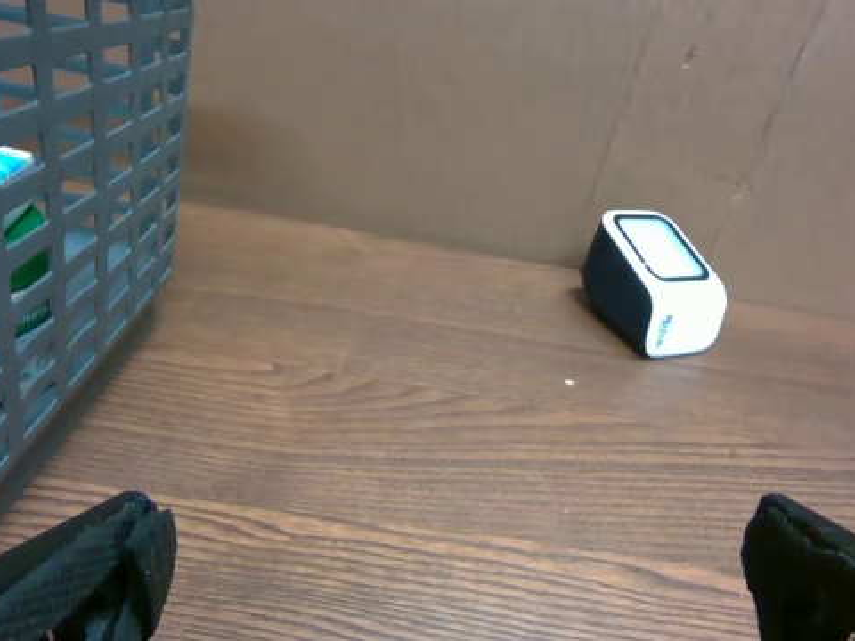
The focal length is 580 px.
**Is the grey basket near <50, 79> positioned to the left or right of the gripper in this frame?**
left

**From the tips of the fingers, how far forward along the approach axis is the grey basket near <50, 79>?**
14.7 cm

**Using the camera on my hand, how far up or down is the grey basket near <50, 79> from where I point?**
up 6.0 cm

